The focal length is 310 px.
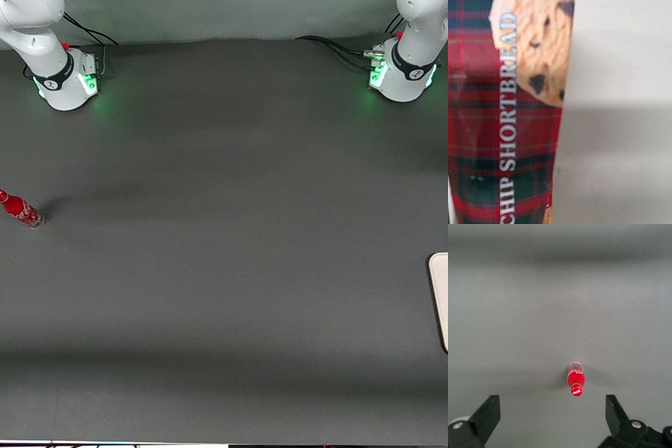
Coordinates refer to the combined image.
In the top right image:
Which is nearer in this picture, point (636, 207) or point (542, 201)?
point (542, 201)

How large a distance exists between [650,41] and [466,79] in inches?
6.06

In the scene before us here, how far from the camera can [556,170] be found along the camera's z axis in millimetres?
209

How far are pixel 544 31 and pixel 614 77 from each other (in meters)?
0.13

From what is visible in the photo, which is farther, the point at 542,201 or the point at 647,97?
the point at 647,97

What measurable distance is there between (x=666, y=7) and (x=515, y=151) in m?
0.16

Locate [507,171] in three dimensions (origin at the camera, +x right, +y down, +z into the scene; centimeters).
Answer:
(-1.4, 1.6, 8.0)

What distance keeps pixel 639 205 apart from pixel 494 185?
0.16 m

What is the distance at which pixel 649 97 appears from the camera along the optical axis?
0.20 m

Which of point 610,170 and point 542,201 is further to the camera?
point 610,170

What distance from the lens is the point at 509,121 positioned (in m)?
0.08

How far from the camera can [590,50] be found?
0.660 feet

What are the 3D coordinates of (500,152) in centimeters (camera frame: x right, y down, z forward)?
(-1.5, 1.0, 7.8)

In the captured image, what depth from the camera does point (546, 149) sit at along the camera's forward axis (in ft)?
0.28

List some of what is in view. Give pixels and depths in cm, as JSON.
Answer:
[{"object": "box", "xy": [497, 132], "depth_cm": 7.7}]

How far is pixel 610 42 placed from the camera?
20.1 cm

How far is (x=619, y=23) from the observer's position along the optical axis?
200 mm

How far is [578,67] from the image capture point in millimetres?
202
